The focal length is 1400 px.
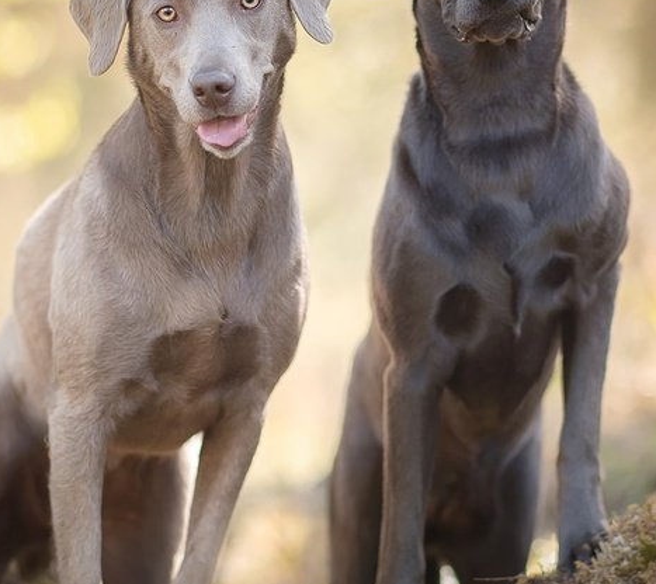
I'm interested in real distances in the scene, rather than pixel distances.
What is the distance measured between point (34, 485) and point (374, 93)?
761cm

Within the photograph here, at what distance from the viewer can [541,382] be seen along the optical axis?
4716 mm

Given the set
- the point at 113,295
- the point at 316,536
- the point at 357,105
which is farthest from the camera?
the point at 357,105

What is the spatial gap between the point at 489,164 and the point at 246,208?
0.77 metres

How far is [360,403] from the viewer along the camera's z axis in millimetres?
5111

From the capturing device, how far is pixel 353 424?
512 cm

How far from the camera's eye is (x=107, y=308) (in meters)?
4.15

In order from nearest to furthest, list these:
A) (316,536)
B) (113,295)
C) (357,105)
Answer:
(113,295)
(316,536)
(357,105)

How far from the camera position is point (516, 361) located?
4.50 m

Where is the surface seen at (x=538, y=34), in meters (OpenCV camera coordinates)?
(0.67, -0.82, 4.41)

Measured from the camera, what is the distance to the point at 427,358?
14.6 feet

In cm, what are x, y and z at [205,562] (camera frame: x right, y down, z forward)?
(-36, 80, 425)

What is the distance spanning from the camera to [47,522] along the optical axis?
5.09 meters

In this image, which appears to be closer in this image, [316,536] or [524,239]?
[524,239]

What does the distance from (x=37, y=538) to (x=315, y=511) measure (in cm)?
435

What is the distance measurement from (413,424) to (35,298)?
4.28 feet

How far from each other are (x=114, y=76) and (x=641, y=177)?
27.7ft

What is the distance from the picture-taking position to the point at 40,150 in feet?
43.8

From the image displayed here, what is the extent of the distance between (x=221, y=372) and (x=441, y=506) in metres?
1.21

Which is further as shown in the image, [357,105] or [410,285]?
[357,105]

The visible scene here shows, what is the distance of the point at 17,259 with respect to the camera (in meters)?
4.87

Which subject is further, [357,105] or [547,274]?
[357,105]

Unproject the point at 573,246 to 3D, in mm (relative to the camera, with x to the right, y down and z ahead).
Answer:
(766, -141, 4333)
